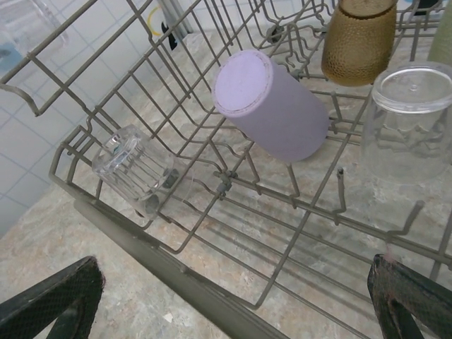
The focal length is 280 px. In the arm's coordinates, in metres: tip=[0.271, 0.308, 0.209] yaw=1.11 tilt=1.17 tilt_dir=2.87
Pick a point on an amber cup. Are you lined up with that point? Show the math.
Amber cup: at (361, 28)
Going straight down, the gripper lands: below the image
Offset right in the image ≈ 0.102 m
Offset up in the image ≈ 0.231 m
Image right, in the arm's axes = (cos(yaw), sin(yaw)) = (cos(1.11), sin(1.11)) = (0.445, 0.896)
Image up, in the arm's axes = (-sin(yaw), cos(yaw)) = (-0.896, 0.445)
Move = offset right · image right + offset up · image up = 0.102 · (0.445, 0.896) + 0.231 · (-0.896, 0.445) = (-0.162, 0.194) m
Goal = tip + move = (0.271, 0.308) + (-0.162, 0.194) = (0.109, 0.502) m
Distance to move = √((-0.162)² + 0.194²) = 0.253 m
Lined up (within 0.02 m)? 0.253 ≥ 0.02, so no
